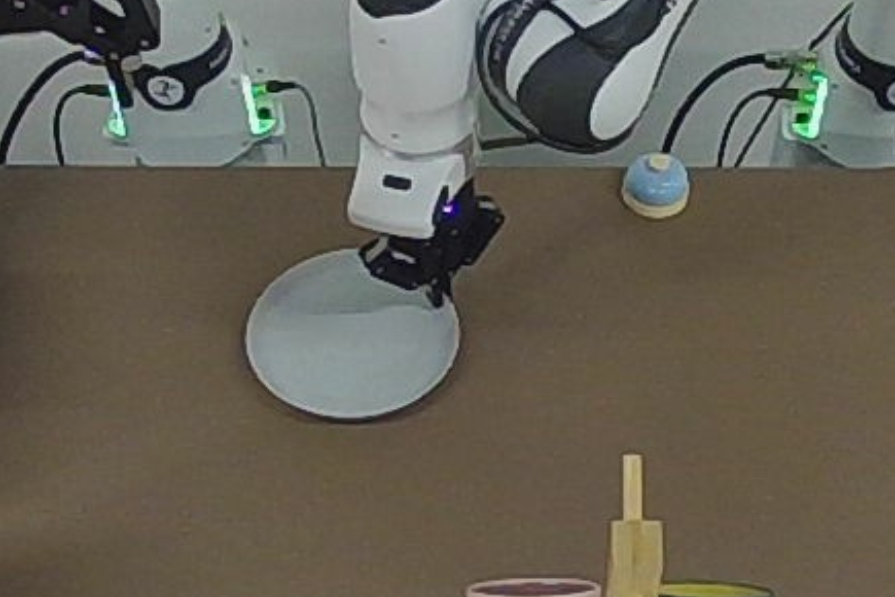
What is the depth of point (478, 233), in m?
1.09
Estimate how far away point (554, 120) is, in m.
0.87
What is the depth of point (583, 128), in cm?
87.3
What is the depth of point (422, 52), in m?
0.85
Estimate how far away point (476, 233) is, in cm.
108.6
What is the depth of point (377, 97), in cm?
88.7
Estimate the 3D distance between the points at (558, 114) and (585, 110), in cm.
1.9
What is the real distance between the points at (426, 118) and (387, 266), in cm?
18.6
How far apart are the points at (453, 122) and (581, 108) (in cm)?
10.7
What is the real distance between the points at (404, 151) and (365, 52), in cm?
8.8
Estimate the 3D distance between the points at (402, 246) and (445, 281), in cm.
7.8
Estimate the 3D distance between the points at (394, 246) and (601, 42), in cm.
27.7
